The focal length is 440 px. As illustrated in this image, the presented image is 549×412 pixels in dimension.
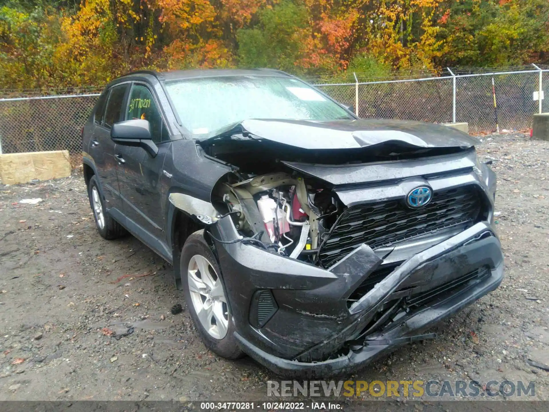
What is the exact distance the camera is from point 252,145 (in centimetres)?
264

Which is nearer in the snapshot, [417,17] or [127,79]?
[127,79]

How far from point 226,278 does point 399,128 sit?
1.45 m

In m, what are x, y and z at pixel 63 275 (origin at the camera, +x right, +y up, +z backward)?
(-2.14, -0.70, -4.48)

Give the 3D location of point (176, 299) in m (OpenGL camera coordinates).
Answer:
(-0.85, -0.81, -3.86)

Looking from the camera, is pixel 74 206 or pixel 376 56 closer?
pixel 74 206

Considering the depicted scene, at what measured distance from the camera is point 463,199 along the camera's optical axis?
2797 millimetres

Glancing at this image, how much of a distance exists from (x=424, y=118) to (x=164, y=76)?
32.7ft

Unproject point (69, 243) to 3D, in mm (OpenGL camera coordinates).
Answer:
(-2532, -458, -5453)

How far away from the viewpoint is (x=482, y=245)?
262 cm

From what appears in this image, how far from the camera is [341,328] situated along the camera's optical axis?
221 centimetres

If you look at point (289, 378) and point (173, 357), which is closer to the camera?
point (289, 378)

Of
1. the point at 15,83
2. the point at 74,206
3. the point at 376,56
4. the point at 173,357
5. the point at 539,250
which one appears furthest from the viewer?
the point at 376,56

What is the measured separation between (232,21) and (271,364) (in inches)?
498

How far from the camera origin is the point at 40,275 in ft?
14.7

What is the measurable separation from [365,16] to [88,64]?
9424 millimetres

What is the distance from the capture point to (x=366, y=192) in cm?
238

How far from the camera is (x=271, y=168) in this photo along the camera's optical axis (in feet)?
8.84

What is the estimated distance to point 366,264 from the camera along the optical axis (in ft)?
7.15

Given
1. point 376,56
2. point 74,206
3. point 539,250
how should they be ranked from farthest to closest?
1. point 376,56
2. point 74,206
3. point 539,250

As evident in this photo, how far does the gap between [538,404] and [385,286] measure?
1124mm

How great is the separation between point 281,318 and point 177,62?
39.6 feet

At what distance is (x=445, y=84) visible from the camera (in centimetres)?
1225
